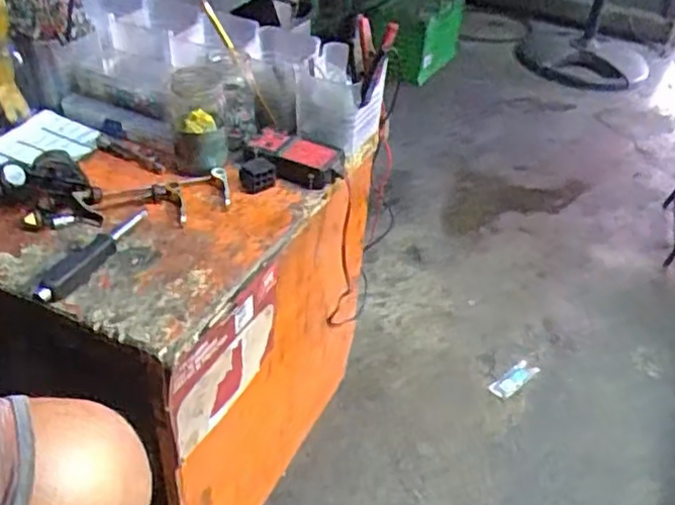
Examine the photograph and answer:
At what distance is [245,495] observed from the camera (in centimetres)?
90.2

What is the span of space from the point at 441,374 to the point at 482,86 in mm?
961

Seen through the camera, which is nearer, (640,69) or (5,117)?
(5,117)

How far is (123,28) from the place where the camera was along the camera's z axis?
869mm

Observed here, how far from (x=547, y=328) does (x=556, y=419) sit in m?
0.196

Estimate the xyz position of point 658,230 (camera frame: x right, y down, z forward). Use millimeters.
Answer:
(746, -51, 1602)

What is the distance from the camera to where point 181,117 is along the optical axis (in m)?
0.748

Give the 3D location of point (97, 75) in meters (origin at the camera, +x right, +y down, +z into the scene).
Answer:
(-0.295, -0.218, 0.848)

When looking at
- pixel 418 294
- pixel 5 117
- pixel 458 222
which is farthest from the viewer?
pixel 458 222

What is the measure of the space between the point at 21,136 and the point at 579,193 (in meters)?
1.298

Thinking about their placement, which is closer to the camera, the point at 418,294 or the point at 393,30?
the point at 393,30

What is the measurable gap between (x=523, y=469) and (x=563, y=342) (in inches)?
11.25

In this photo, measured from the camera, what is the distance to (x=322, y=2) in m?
1.698

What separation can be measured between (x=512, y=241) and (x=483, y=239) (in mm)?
63

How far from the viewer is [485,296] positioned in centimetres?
136.3

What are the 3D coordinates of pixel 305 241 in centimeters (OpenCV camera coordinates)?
(-3.5, -1.2, 75.8)

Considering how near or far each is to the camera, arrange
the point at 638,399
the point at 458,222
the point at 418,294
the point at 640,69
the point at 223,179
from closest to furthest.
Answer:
the point at 223,179 < the point at 638,399 < the point at 418,294 < the point at 458,222 < the point at 640,69

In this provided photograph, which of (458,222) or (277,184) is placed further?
(458,222)

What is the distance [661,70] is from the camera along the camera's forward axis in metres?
2.145

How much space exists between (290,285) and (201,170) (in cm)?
16.3

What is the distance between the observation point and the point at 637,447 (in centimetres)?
111.3

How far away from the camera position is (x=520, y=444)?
3.584 ft

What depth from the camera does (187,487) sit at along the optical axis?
710mm
